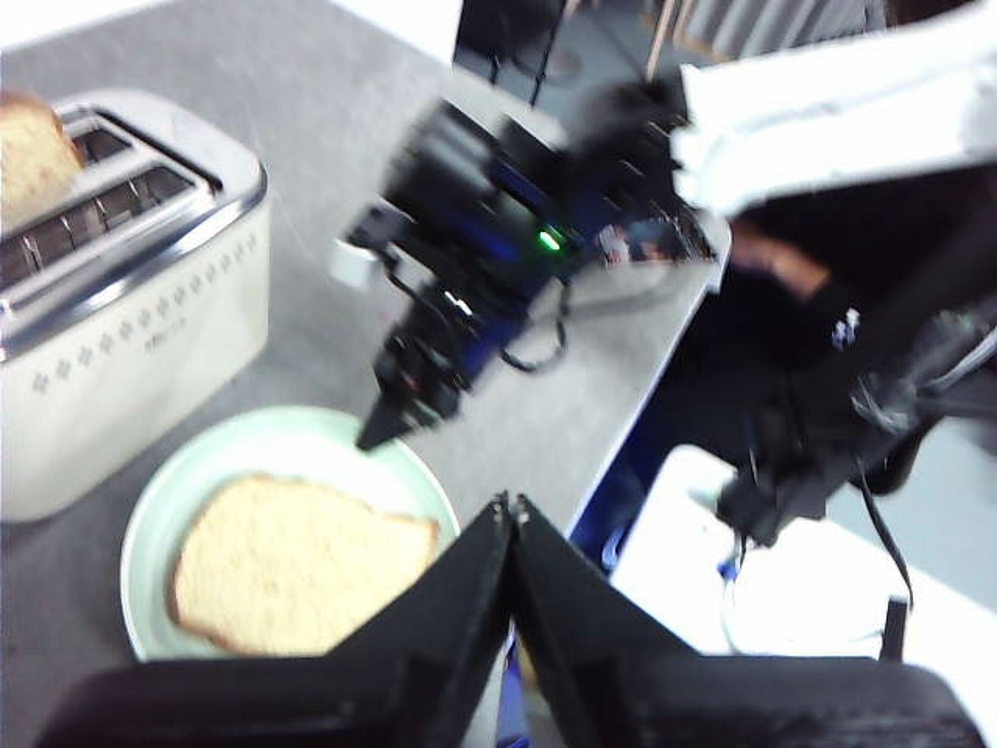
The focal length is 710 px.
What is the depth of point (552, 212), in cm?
37.0
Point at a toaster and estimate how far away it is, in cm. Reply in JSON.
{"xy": [136, 287], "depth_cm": 40.0}
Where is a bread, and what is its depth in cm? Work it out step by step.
Pixel: (39, 159)
Endpoints: (41, 102), (41, 212)
Size in the image = 212 − 102 = 110 px
Actual size ≈ 6.5 cm
Depth = focal length × actual size ÷ size in the image = 710 × 6.5 ÷ 110 = 42.0 cm
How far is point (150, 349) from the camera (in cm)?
44.5
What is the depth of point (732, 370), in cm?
107.9
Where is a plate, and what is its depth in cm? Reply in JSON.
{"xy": [285, 443], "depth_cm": 54.3}
